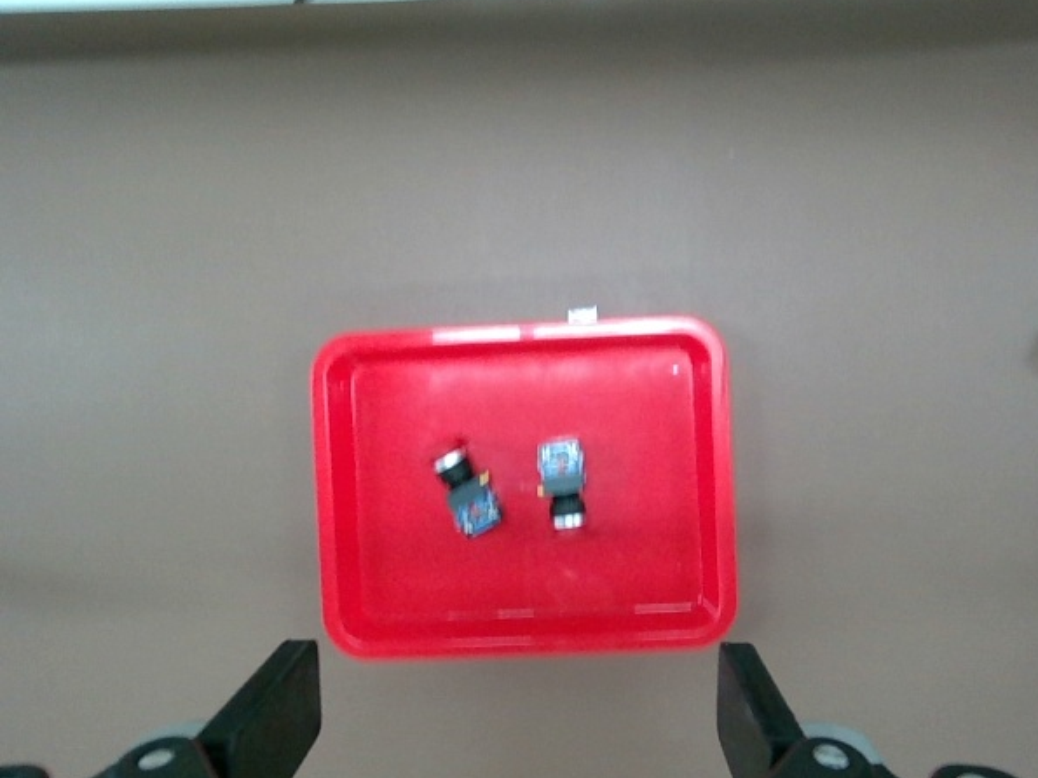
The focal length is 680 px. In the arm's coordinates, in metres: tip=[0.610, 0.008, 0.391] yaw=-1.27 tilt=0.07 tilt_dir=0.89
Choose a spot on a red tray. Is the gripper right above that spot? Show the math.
Red tray: pixel (637, 386)
Going straight down, the gripper lands at: (570, 467)
Offset right in the picture: about 0.057 m
Offset up in the picture: about 0.061 m
Picture right, in the arm's axes = (cos(yaw), sin(yaw)) = (cos(-1.27), sin(-1.27)) = (0.296, -0.955)
Picture up, in the arm's axes = (-sin(yaw), cos(yaw)) = (0.955, 0.296)
Move = offset right * picture right + offset up * picture up = 0.057 * (0.296, -0.955) + 0.061 * (0.955, 0.296) = (0.075, -0.036) m
New position = tip + move = (0.610, 0.008) + (0.075, -0.036) = (0.685, -0.028) m
Distance to move = sqrt(0.075^2 + (-0.036)^2) = 0.083 m
Lined up (within 0.02 m)? 0.083 >= 0.02, so no
